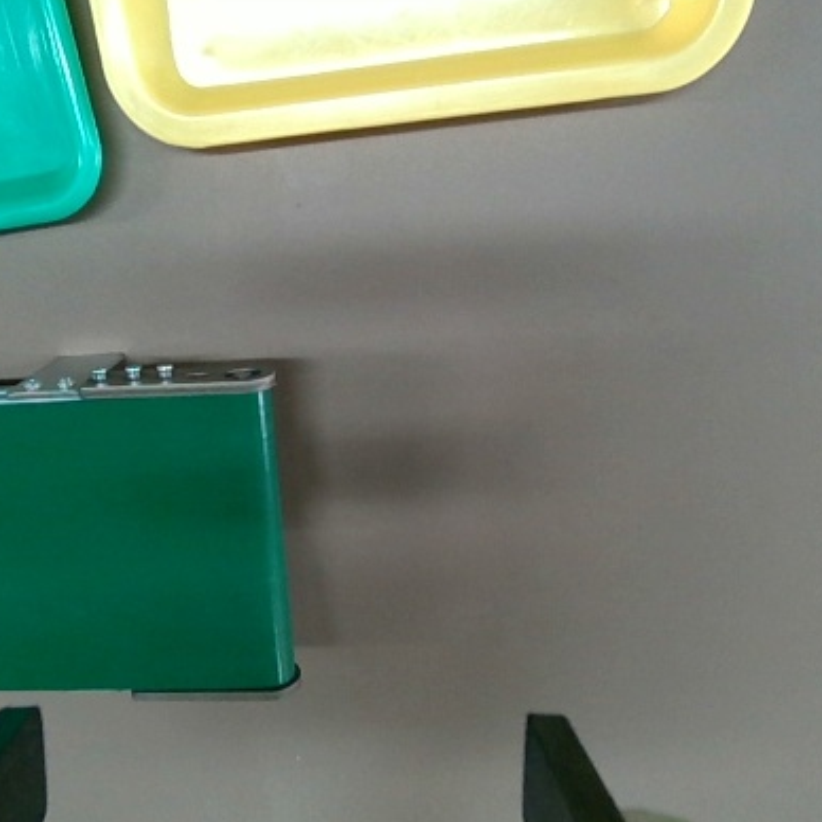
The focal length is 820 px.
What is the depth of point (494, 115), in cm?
36.7
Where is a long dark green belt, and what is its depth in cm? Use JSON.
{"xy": [66, 528], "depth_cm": 37.3}
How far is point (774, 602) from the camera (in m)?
0.445
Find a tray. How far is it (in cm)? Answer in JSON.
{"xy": [253, 30], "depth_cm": 35.9}
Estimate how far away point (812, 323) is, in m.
0.392
